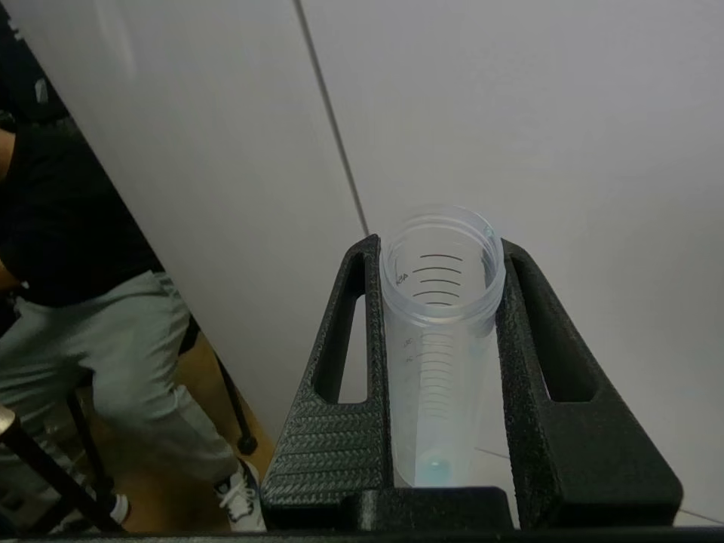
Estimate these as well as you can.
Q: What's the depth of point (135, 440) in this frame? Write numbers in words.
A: one hundred twenty-six centimetres
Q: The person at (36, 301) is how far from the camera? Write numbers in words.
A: one hundred thirty-seven centimetres
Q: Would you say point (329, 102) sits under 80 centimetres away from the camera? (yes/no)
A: yes
